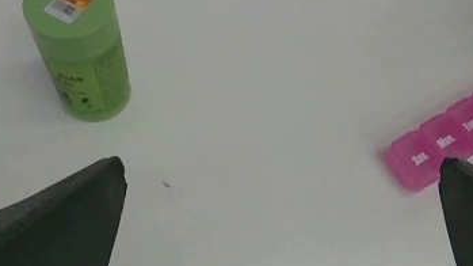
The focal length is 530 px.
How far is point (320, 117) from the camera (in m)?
0.408
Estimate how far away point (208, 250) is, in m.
0.349
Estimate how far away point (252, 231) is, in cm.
35.9
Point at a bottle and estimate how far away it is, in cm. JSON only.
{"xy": [68, 6], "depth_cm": 29.3}
